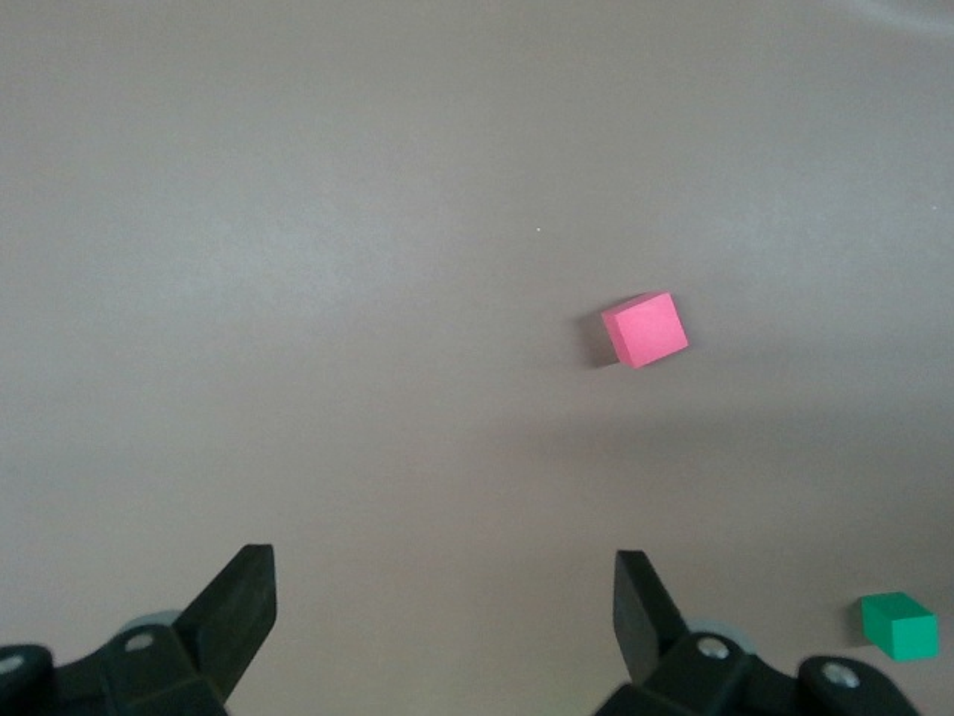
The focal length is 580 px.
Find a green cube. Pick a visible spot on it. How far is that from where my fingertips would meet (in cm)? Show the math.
Where the fingertips would meet: pixel (445, 583), depth ≈ 16.4 cm
Green cube: pixel (899, 625), depth ≈ 62.7 cm
Forward = object depth - fingertip depth = 62.7 - 16.4 = 46.3 cm
Right of the fingertips ≈ 46.8 cm
Down from the fingertips ≈ 22.3 cm
Total distance = √(forward² + right² + down²) = √(46.3² + 46.8² + 22.3²) = 69.5 cm
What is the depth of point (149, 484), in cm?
65.3
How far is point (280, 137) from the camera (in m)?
0.607
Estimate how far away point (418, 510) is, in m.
0.660
